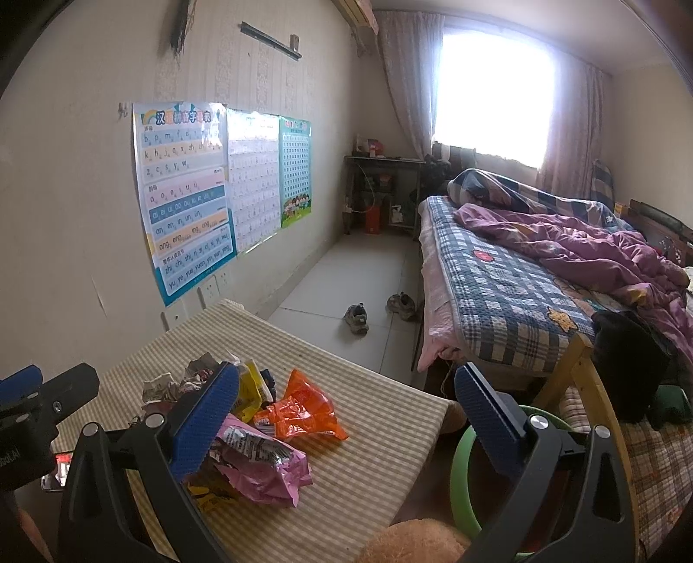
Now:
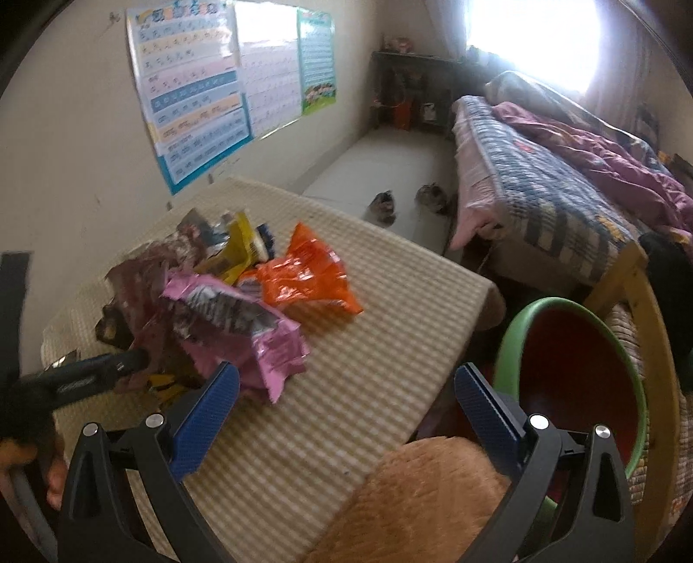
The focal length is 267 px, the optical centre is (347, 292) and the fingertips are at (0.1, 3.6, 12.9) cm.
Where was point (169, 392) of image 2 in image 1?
[204, 498]
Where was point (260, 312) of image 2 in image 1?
[277, 447]
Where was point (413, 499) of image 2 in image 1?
[397, 558]
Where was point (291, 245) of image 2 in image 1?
[289, 387]
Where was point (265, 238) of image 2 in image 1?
[267, 380]
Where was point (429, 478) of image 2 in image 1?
[406, 545]
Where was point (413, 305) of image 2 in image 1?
[386, 430]
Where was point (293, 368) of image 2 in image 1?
[303, 482]
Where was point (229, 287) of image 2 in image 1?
[251, 427]
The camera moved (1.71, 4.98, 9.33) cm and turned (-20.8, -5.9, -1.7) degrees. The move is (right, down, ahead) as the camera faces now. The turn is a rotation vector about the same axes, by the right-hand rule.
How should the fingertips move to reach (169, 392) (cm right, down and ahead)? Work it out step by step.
Match in image 1: (204, 498)
Lens distortion: too large to triangulate
Depth by eye ≈ 18.5 cm
Right of the camera ≈ -15.7 cm
Down from the camera ≈ 8.9 cm
Offset = (right, down, depth) − fingertips = (-15.7, 8.9, 18.5) − (0.1, 3.6, 12.9) = (-15.8, 5.3, 5.6) cm
Between the fingers? no
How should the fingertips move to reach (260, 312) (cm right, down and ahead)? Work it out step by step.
Match in image 1: (277, 447)
Lens distortion: too large to triangulate
Depth by eye ≈ 19.4 cm
Right of the camera ≈ -6.6 cm
Down from the camera ≈ 1.6 cm
Offset = (right, down, depth) − fingertips = (-6.6, 1.6, 19.4) − (0.1, 3.6, 12.9) = (-6.7, -2.0, 6.5) cm
Between the fingers? no
